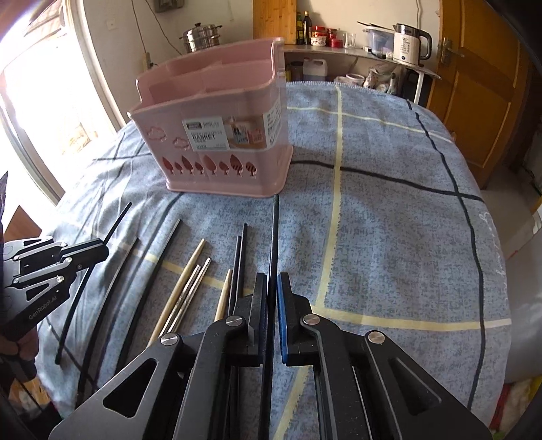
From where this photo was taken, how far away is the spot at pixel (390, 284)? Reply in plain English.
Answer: About 14 cm.
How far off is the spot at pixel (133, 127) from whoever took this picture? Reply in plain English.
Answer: It's 39 cm away.
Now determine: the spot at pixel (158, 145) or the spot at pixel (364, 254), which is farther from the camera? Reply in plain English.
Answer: I'd go with the spot at pixel (158, 145).
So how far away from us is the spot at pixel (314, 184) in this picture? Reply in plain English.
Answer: Approximately 20 cm.
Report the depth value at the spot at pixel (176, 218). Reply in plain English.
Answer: Roughly 20 cm.
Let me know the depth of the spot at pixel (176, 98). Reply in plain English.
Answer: 17 cm.
